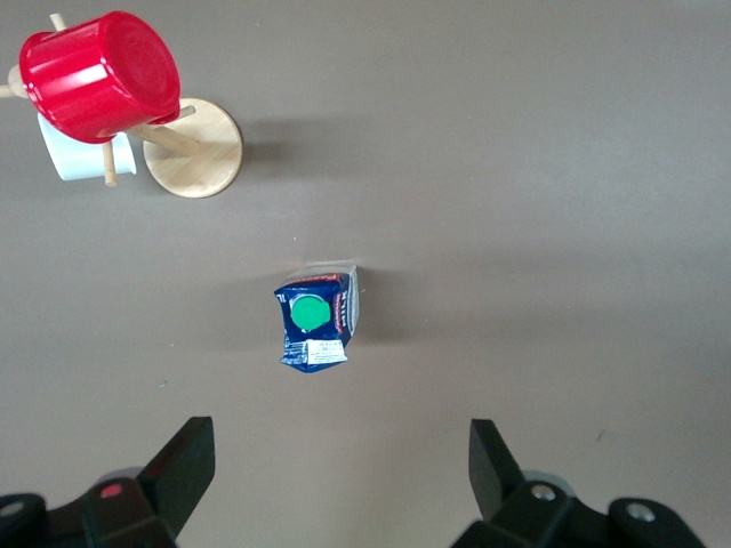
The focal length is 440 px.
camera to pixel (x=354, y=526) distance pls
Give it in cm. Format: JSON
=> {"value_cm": 64.9}
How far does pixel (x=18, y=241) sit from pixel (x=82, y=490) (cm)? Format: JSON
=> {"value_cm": 36.6}
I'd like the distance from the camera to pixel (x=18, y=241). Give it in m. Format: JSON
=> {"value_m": 0.589}
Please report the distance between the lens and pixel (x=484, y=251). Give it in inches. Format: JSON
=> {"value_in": 23.4}
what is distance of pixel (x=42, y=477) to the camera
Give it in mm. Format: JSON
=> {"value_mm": 635}
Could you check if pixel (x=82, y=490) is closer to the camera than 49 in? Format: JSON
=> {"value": true}
